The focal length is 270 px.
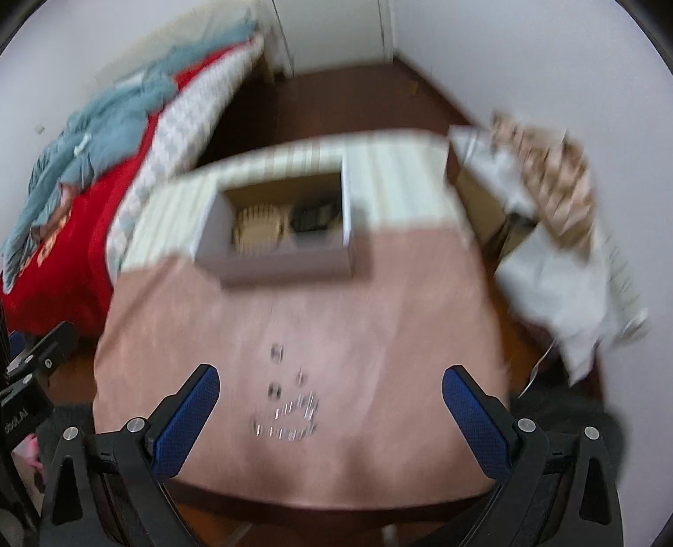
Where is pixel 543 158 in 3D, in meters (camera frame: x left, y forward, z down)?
(-0.592, 0.551, -0.340)

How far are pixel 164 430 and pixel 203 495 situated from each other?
284mm

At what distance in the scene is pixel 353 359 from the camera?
0.873 ft

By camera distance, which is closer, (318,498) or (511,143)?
(318,498)

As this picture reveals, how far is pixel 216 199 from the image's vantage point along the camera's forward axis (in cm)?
32.8

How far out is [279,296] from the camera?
313 millimetres

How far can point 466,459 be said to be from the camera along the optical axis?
19.5 cm

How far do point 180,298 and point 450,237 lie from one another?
0.371 m

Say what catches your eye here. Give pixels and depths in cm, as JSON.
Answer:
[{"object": "open white box", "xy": [284, 233], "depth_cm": 35.5}, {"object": "pink table cover", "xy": [376, 308], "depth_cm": 28.9}]

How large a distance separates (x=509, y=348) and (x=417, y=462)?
1.901ft

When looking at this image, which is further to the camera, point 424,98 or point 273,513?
point 424,98

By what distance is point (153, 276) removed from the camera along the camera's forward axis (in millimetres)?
353

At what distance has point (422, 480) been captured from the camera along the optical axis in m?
0.194

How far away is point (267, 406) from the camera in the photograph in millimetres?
252

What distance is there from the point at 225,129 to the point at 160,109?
0.851m

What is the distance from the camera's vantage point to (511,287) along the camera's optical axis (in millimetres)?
615

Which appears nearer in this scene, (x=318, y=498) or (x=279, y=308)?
(x=318, y=498)

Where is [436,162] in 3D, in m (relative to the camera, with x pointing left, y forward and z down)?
(-0.169, 0.409, -0.190)
